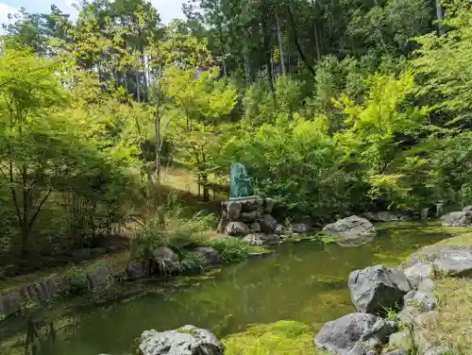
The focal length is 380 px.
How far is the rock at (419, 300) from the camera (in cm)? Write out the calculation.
Opposite edges: (404, 298), (436, 303)
Actual size ≈ 35.1 cm
Size in pixels = √((436 - 404)² + (303 - 298)²) = 32 px
Depth = focal length × actual size / size in pixels = 380 × 35.1 / 32 = 416.8 cm
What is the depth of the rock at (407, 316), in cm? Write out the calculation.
Opposite edges: (400, 322), (416, 306)
Actual size ≈ 23.9 cm
Size in pixels = √((416 - 400)² + (322 - 306)²) = 23 px
Depth = focal length × actual size / size in pixels = 380 × 23.9 / 23 = 394.9 cm
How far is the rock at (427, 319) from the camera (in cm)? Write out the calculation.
Opposite edges: (413, 321), (437, 314)
Actual size ≈ 23.9 cm
Size in pixels = √((437 - 413)² + (321 - 314)²) = 25 px
Depth = focal length × actual size / size in pixels = 380 × 23.9 / 25 = 363.3 cm
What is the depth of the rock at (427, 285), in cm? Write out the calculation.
Opposite edges: (417, 286), (435, 286)
Actual size ≈ 21.9 cm
Size in pixels = 435 - 417 = 18 px
Depth = focal length × actual size / size in pixels = 380 × 21.9 / 18 = 462.3 cm
